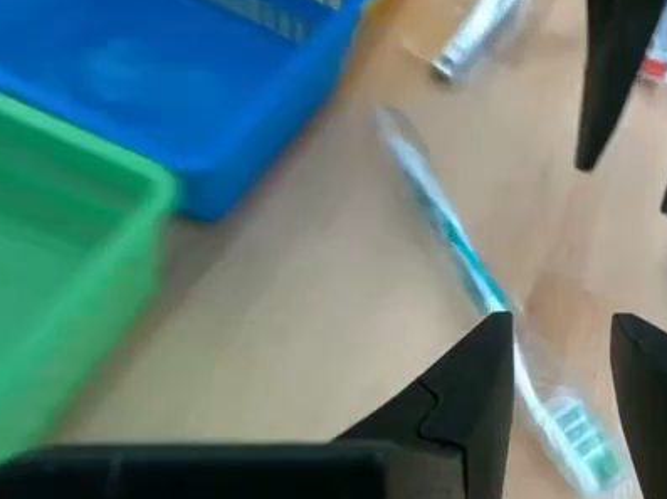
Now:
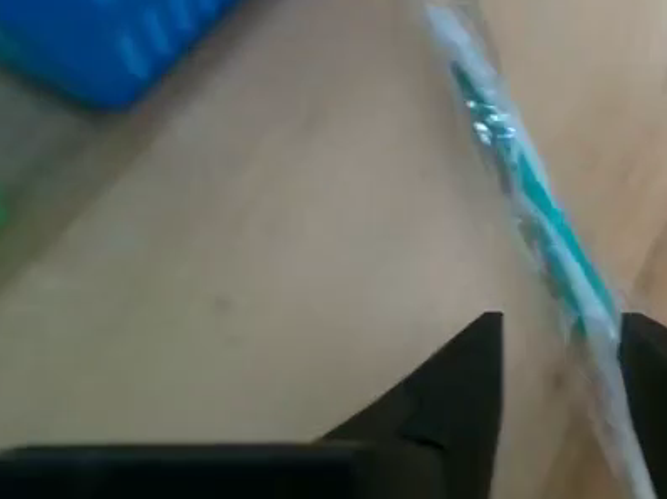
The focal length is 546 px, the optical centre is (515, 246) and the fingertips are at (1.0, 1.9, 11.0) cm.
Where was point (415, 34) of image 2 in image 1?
[384, 160]
